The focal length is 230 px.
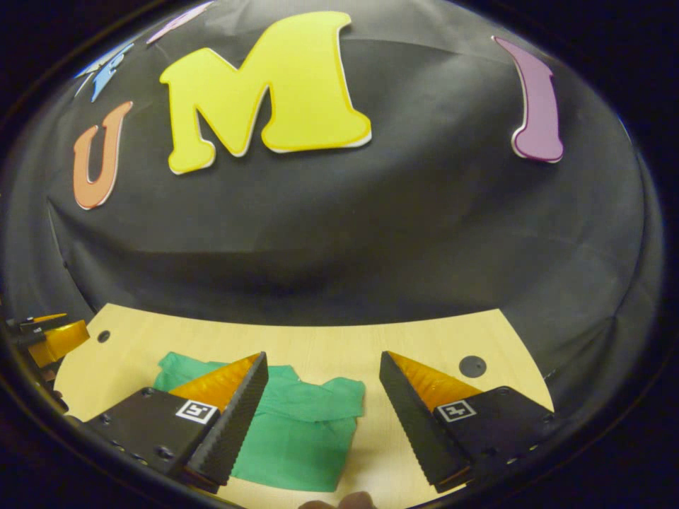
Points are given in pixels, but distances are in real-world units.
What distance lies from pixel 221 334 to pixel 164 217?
29.2 cm

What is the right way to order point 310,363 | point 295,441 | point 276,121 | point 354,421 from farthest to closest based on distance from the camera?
point 310,363 → point 276,121 → point 354,421 → point 295,441

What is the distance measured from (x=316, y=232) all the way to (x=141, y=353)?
1.523 feet

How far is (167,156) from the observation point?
293 millimetres

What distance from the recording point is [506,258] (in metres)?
0.357

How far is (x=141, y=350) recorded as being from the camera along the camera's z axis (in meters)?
0.318

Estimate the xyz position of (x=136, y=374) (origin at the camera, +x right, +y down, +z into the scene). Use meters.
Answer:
(-0.386, 0.251, 0.254)

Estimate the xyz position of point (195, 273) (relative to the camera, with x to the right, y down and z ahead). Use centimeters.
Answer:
(-30.1, 3.8, 42.2)

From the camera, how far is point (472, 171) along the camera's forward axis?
0.282 m

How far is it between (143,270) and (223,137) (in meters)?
0.442

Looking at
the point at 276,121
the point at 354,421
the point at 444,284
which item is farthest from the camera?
the point at 444,284

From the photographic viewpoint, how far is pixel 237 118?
0.261m

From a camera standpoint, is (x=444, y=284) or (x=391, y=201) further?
(x=444, y=284)

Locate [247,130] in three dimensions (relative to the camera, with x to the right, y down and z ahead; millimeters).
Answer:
(-124, -206, 271)

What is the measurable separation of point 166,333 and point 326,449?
428 millimetres

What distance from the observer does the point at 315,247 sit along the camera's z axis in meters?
0.372

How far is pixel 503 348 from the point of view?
32.4 centimetres

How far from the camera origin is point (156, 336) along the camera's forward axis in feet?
1.206

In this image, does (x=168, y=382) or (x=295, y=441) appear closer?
(x=295, y=441)

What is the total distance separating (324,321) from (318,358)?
5.13 inches

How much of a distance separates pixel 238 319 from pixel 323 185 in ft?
1.333

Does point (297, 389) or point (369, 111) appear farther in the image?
point (297, 389)

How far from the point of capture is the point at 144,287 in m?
0.482
